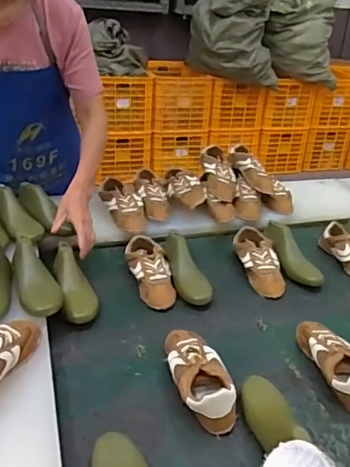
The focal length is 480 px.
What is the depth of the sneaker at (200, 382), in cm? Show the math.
Edges: (174, 329), (226, 433)
Actual size across the line of sight ≈ 20.5 cm
Apparent size = sqrt((226 - 174)^2 + (433 - 329)^2) = 116 px
Depth = focal length * actual size / apparent size = 480 * 20.5 / 116 = 84.8 cm
